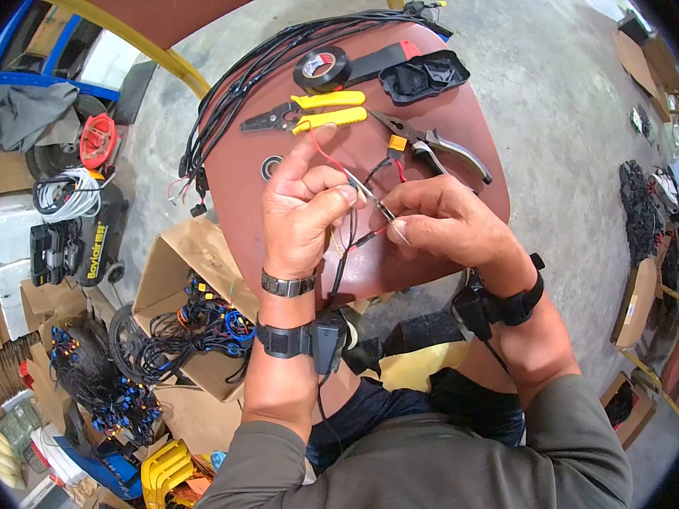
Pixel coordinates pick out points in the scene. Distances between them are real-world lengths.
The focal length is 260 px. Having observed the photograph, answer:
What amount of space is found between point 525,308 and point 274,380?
0.295 meters

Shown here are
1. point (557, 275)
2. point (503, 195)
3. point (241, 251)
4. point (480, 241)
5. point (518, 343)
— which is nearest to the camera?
point (480, 241)

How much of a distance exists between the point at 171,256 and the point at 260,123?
0.593 m

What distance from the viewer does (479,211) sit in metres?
0.195

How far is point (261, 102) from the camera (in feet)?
0.977

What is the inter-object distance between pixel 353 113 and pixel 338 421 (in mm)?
460

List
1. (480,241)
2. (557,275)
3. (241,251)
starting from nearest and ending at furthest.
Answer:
(480,241) → (241,251) → (557,275)

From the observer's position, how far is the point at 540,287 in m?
0.215

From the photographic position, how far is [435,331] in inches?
26.65

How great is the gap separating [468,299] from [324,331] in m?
0.161

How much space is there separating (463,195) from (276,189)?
0.529ft

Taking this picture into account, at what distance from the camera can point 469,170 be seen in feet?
0.879

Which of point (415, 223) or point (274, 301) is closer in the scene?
point (415, 223)

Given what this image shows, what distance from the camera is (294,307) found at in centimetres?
26.6

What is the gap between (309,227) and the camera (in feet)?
0.719

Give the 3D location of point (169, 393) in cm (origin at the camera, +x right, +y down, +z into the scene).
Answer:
(-80.9, 66.7, 91.6)

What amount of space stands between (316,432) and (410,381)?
238 mm

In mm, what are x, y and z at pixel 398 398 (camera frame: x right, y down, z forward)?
(122, 288, 458)

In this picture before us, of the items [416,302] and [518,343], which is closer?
[518,343]

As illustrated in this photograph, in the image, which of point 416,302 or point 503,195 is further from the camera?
point 416,302

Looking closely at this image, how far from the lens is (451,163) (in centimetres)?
27.1

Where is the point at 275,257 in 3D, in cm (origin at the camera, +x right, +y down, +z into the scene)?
(-5.8, 0.3, 23.4)

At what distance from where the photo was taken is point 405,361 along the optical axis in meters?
0.545
